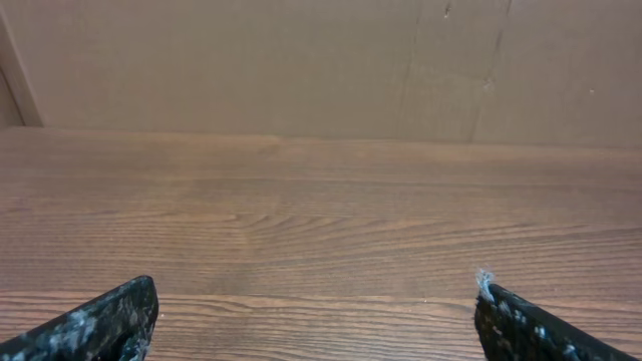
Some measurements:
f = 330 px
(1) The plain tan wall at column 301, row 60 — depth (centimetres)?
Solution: about 55.6cm
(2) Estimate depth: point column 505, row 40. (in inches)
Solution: about 21.4in
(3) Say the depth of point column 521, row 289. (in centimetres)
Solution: about 31.8cm
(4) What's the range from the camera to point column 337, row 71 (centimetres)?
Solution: about 56.6cm
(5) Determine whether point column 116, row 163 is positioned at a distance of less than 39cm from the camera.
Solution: no
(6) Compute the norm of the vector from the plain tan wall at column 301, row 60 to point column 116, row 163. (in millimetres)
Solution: about 339mm
